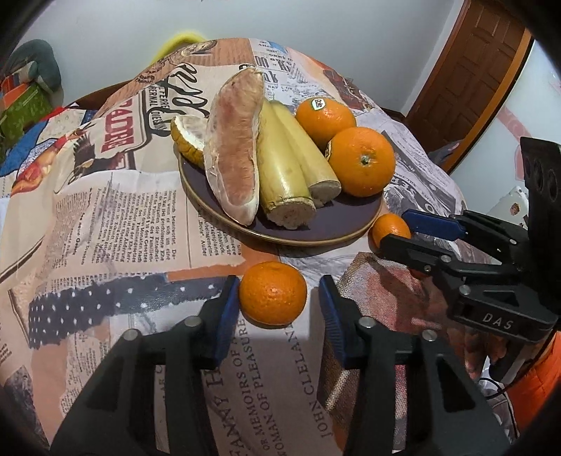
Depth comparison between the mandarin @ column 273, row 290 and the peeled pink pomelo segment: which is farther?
peeled pink pomelo segment

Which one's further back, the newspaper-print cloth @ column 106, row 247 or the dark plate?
dark plate

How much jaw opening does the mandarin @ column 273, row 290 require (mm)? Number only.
35

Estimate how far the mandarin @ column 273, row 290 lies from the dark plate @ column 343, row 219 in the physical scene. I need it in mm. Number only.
95

